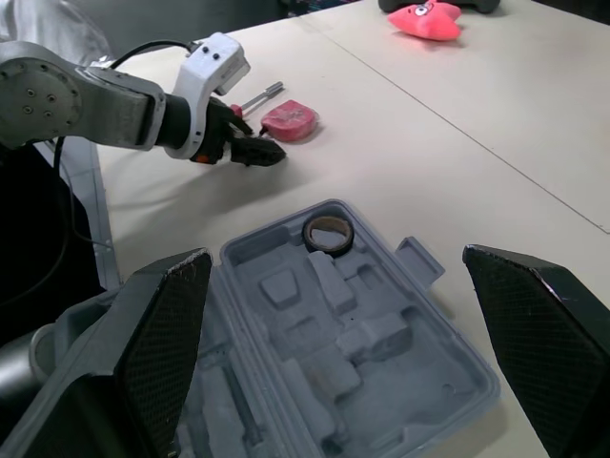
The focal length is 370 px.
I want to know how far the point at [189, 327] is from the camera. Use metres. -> 0.082 metres
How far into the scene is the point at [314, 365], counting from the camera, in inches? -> 9.8 inches
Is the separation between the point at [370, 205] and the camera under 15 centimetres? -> no
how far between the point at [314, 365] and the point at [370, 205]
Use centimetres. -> 16.7 centimetres
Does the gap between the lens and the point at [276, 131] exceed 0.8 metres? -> no
